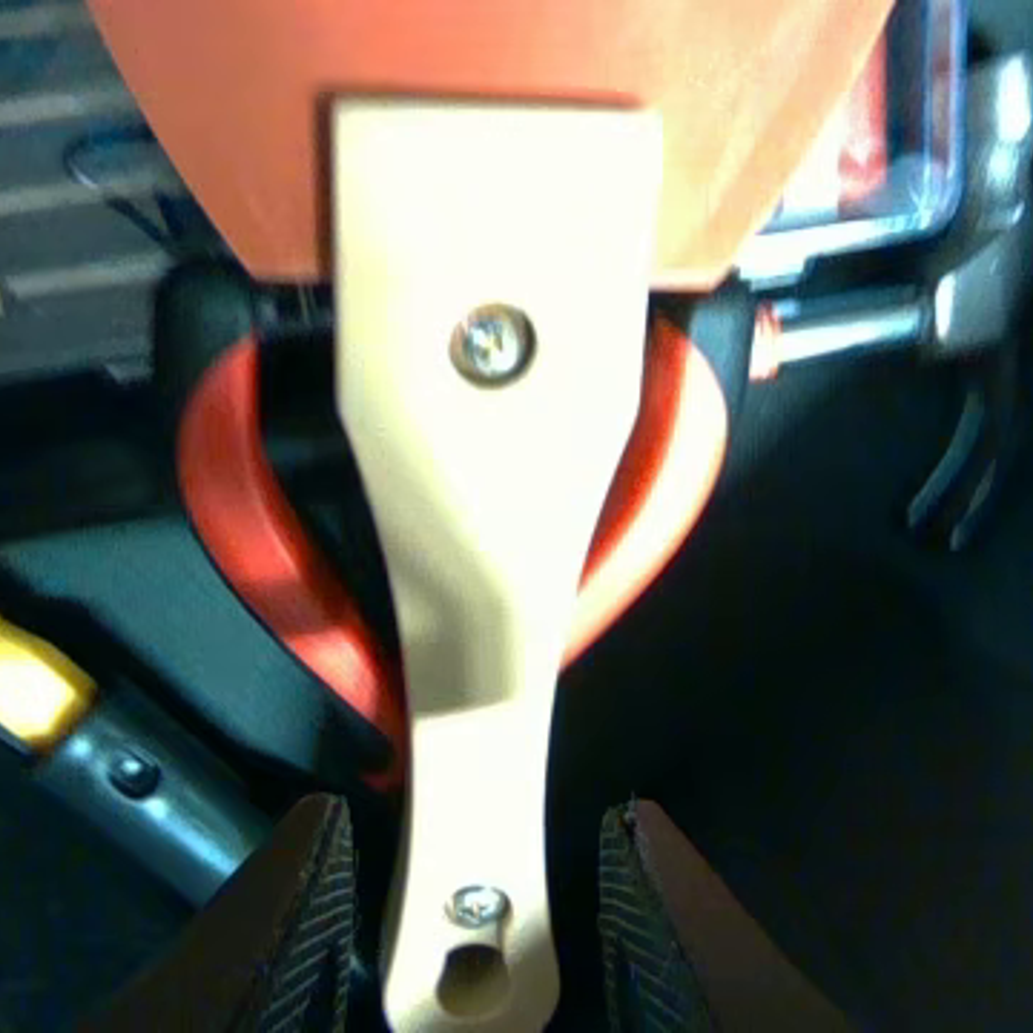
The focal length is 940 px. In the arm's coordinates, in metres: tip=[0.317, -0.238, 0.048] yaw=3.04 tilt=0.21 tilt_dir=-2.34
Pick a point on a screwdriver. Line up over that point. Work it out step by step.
Screwdriver: at (124, 764)
Spot straight below the gripper: (434, 635)
Gap right in the picture ~ -0.044 m
Gap up in the picture ~ -0.011 m
Picture right, in the arm's axes = (cos(yaw), sin(yaw)) = (cos(3.04), sin(3.04)) = (-0.995, 0.101)
Picture up, in the arm's axes = (-sin(yaw), cos(yaw)) = (-0.101, -0.995)
Move = gap right * picture right + gap up * picture up = -0.044 * (-0.995, 0.101) + (-0.011) * (-0.101, -0.995) = (0.045, 0.007) m
Goal = tip + move = (0.317, -0.238) + (0.045, 0.007) = (0.362, -0.231) m
Length of the move = sqrt(0.045**2 + 0.007**2) = 0.046 m
Lined up before moving (within 0.02 m)? 0.046 >= 0.02, so no
